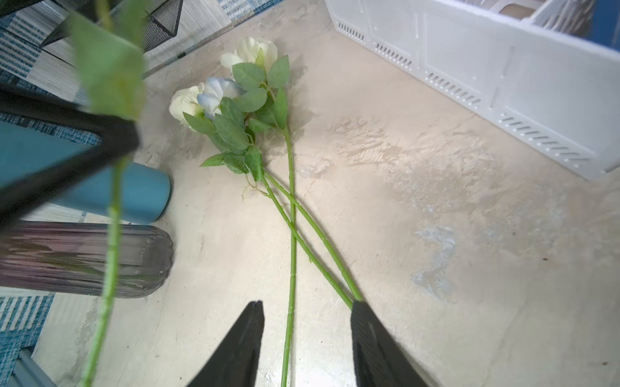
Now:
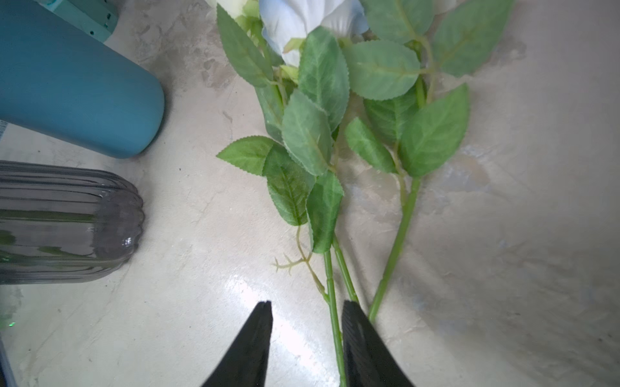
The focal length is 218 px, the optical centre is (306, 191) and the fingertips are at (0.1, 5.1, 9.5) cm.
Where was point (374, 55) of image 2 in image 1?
[248, 96]
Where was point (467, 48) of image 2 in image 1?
[280, 77]
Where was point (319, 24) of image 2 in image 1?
[222, 96]
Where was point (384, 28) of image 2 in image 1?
[248, 86]
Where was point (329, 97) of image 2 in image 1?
[235, 116]
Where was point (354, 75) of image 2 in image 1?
[243, 106]
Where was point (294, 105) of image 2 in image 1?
[218, 120]
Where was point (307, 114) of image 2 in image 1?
[225, 120]
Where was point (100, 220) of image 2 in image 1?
[145, 252]
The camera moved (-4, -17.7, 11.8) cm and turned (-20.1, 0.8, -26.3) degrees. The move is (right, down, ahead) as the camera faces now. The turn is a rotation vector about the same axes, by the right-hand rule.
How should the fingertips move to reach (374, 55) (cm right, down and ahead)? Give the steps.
Same point in image 1: (248, 96)
Lens distortion: small, but non-square pixels can throw off triangulation
Estimated depth ≈ 13.5 cm
Right of the camera ≈ 4.2 cm
Down from the camera ≈ -7.9 cm
From the fingertips = (right, down, depth) - fingertips = (4.2, -7.9, 13.5) - (0.1, 5.1, 9.5) = (4.1, -13.0, 4.0) cm
Between the fingers? no
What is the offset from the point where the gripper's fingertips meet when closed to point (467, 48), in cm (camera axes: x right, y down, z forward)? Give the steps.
Same point in image 1: (280, 77)
Lens distortion: small, but non-square pixels can throw off triangulation
Estimated depth ≈ 13.0 cm
Right of the camera ≈ 9.7 cm
Down from the camera ≈ -8.0 cm
From the fingertips = (right, down, depth) - fingertips = (9.7, -8.0, 13.0) - (0.1, 5.1, 9.5) = (9.6, -13.1, 3.5) cm
Between the fingers? no
